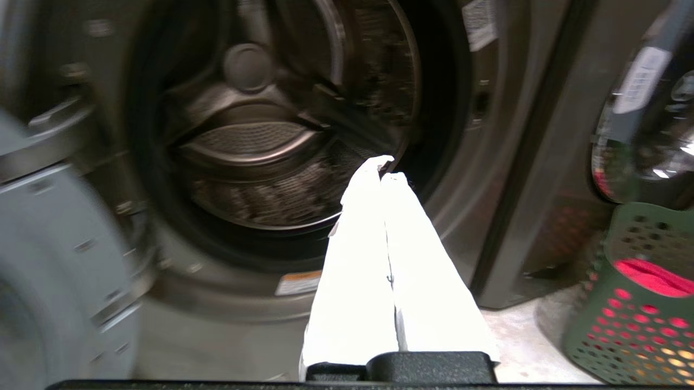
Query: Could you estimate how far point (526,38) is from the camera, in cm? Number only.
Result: 44.7
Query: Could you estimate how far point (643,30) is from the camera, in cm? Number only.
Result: 46.6
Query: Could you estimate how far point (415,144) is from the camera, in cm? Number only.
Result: 59.6
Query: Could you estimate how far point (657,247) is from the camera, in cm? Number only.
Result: 76.5
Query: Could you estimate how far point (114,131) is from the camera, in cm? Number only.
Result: 31.0
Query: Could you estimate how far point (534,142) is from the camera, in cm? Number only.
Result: 59.5
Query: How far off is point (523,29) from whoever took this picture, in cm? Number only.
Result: 44.1
